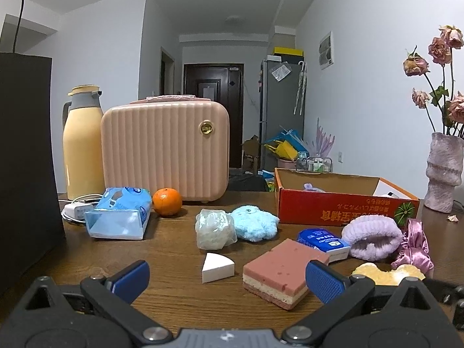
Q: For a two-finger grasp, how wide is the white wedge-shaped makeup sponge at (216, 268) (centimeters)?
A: 4.1 cm
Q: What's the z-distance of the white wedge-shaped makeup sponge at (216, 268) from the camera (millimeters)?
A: 294 mm
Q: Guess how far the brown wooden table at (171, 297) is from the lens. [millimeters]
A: 263 mm
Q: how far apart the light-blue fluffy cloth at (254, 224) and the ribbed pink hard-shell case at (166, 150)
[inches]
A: 10.5 in
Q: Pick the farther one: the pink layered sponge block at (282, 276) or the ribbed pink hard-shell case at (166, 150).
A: The ribbed pink hard-shell case
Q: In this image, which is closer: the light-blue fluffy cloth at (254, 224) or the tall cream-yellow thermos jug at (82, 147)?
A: The light-blue fluffy cloth
